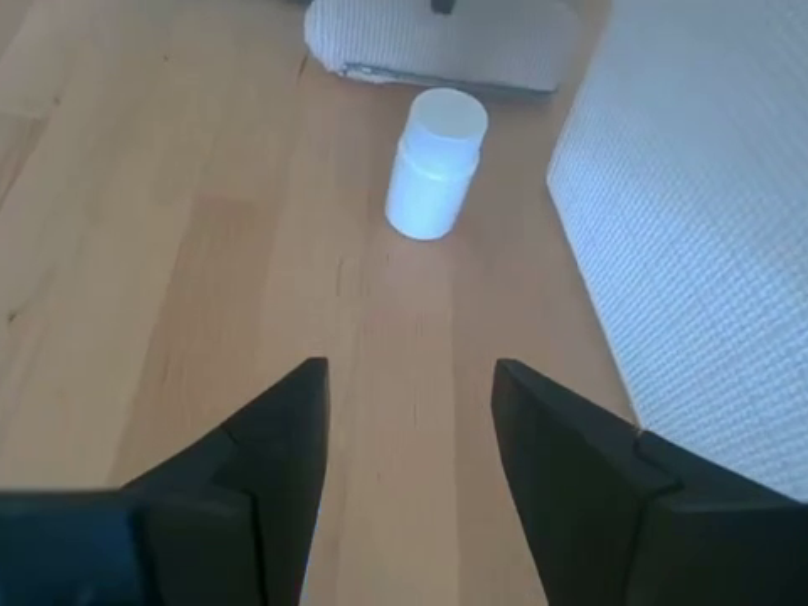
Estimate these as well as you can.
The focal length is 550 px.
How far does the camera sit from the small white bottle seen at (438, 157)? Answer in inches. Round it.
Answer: Looks like 10 in.
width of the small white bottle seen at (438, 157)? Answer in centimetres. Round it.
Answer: 4 cm wide.
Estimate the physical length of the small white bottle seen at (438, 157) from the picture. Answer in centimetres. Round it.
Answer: My estimate is 8 cm.
